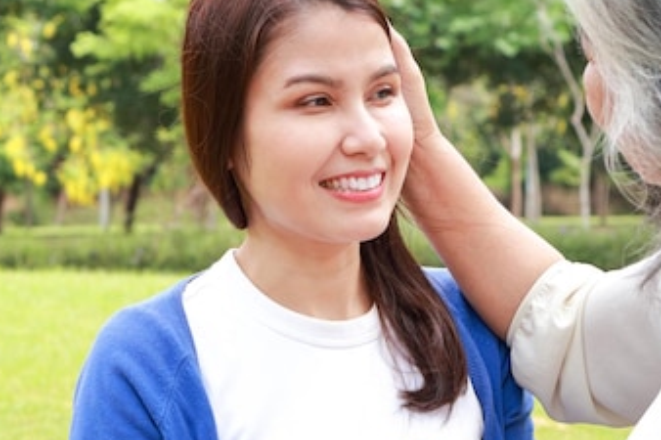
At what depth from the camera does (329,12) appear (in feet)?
5.74

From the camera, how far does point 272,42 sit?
1725 millimetres

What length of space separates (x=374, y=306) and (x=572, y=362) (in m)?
0.29

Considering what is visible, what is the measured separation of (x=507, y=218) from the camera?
1.90m

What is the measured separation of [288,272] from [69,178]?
28646 millimetres

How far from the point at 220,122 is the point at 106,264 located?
13540 millimetres

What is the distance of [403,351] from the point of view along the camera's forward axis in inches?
72.7

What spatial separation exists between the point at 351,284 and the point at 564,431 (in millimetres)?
5079

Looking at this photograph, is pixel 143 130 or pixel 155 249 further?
pixel 143 130

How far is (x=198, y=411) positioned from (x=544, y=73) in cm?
1873

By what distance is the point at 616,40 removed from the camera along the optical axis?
1317 millimetres

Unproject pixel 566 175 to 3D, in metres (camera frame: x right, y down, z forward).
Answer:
(6.56, -1.25, 39.64)

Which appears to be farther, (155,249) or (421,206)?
(155,249)

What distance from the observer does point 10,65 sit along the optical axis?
825 inches

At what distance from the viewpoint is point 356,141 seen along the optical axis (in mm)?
1725

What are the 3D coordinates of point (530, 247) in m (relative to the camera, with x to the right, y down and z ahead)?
(0.26, 0.04, 1.87)

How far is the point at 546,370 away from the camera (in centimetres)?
180

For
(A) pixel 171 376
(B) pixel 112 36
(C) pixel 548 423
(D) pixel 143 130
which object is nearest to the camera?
(A) pixel 171 376

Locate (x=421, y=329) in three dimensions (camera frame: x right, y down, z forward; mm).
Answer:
(119, 144, 1861)

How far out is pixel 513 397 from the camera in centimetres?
193

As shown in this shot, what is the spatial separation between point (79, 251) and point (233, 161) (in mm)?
13736

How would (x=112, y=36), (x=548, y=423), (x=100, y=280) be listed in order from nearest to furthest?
1. (x=548, y=423)
2. (x=100, y=280)
3. (x=112, y=36)

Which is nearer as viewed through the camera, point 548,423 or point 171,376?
point 171,376
